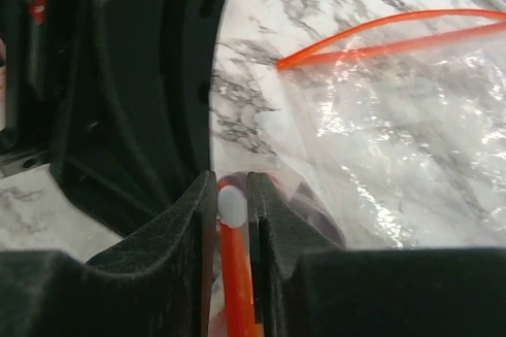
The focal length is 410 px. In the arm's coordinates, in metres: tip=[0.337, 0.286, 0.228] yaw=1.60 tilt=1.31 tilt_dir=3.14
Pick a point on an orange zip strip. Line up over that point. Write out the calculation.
Orange zip strip: pixel (303, 57)
Going straight down, the gripper lands at: (210, 255)
Offset right in the image ≈ 0.088 m
Offset up in the image ≈ 0.192 m
Image right, in the arm's axes = (cos(yaw), sin(yaw)) = (cos(1.60), sin(1.60)) = (-0.029, 1.000)
Image up, in the arm's axes = (-sin(yaw), cos(yaw)) = (-1.000, -0.029)
Move = offset right × image right + offset up × image up = 0.088 × (-0.029, 1.000) + 0.192 × (-1.000, -0.029) = (-0.195, 0.082) m
Goal = tip + move = (0.337, 0.286) + (-0.195, 0.082) = (0.142, 0.368) m
Distance to move = √((-0.195)² + 0.082²) = 0.212 m
Lined up before the move (within 0.02 m)? 0.212 ≥ 0.02, so no
